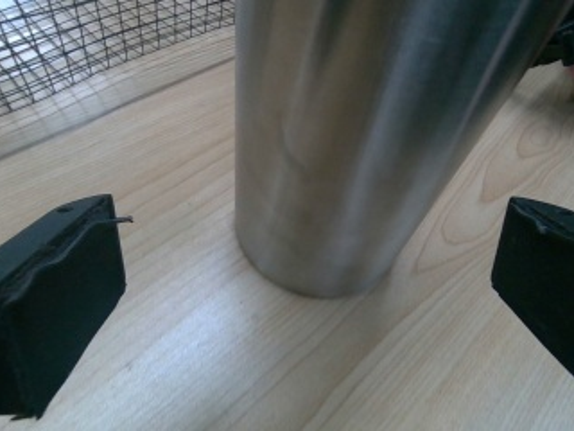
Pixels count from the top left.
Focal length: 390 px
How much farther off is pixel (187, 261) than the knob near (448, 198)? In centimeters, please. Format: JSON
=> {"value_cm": null}
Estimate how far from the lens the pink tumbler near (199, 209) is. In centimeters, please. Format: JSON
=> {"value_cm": null}
Which sits in front relative to the camera, pixel (418, 110) or the wooden table near (171, 358)? Format: JSON
=> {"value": "pixel (418, 110)"}
